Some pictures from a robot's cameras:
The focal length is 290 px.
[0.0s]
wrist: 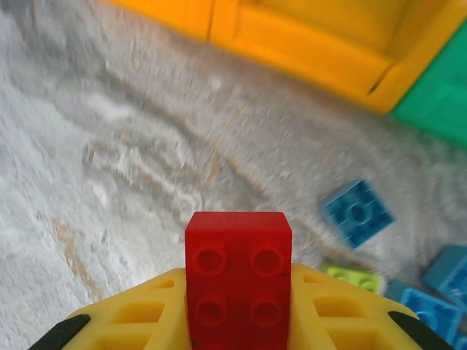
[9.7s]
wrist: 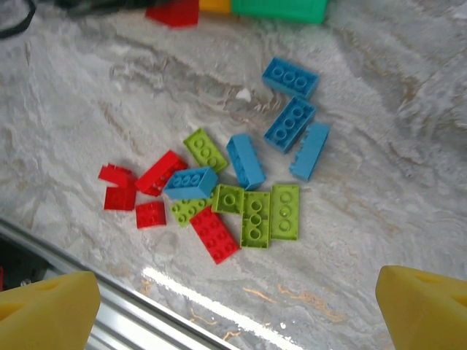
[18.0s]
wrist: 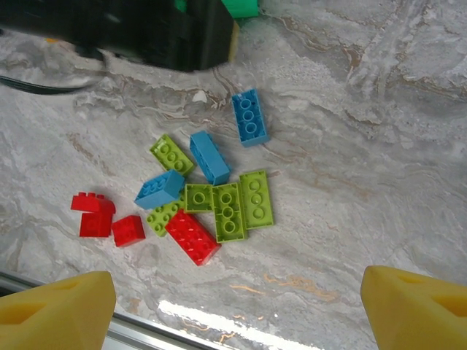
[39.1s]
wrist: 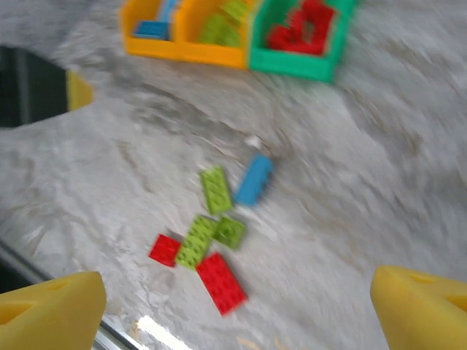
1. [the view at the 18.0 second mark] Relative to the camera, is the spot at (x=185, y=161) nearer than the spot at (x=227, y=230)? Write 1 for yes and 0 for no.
0
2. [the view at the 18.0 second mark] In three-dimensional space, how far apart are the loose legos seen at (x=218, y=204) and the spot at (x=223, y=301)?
0.108 m
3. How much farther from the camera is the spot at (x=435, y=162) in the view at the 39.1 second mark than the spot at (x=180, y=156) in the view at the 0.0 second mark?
0.123 m
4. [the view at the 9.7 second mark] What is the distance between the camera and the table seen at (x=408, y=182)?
0.313 m
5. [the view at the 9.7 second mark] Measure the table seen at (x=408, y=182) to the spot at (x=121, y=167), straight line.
0.354 m
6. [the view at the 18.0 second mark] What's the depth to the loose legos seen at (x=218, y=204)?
0.332 m
